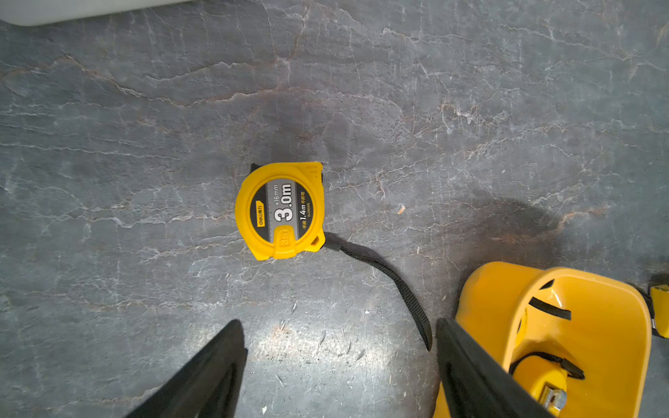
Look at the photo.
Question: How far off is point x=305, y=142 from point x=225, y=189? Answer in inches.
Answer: About 2.7 inches

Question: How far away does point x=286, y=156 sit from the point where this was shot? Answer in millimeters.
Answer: About 181 millimeters

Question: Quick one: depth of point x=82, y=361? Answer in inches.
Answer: About 6.0 inches

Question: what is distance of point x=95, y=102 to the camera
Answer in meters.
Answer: About 0.150 meters

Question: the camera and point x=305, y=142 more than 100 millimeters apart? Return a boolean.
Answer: True

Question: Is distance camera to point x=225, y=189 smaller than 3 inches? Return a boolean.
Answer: False

